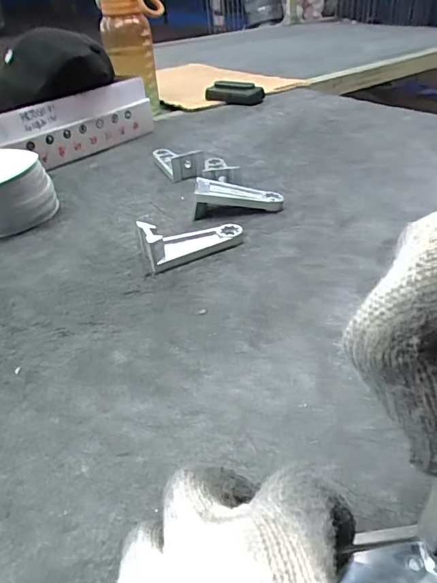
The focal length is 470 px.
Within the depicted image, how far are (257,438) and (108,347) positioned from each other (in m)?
0.130

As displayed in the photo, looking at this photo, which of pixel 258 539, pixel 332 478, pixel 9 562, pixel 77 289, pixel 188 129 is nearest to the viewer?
pixel 258 539

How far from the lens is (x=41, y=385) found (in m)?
0.303

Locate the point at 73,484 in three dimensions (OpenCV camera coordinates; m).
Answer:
(-0.076, 0.100, 0.242)

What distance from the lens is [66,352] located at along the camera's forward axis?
328 millimetres

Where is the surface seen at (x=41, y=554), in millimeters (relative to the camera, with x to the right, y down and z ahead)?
(-81, 120, 213)

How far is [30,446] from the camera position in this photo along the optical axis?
0.864ft

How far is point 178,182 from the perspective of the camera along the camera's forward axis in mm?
577

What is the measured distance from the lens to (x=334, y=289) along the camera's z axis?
1.223 ft

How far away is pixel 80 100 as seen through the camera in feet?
2.106

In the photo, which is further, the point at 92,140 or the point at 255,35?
the point at 255,35

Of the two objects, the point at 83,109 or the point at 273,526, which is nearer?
the point at 273,526

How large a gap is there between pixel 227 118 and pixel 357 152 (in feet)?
0.870

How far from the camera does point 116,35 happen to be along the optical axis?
0.815 m

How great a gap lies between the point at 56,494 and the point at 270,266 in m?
0.246

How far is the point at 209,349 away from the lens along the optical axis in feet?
1.059

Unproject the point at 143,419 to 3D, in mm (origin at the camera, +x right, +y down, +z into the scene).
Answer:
(-44, 75, 274)

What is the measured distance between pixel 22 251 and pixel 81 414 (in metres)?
0.234

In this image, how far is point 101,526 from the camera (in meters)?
0.223

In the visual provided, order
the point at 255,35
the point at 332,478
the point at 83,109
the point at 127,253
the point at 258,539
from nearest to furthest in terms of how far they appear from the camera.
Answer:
the point at 258,539 < the point at 332,478 < the point at 127,253 < the point at 83,109 < the point at 255,35

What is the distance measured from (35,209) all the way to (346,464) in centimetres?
39.8

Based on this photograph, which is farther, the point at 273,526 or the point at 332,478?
the point at 332,478

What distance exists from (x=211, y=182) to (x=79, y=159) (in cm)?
25.4
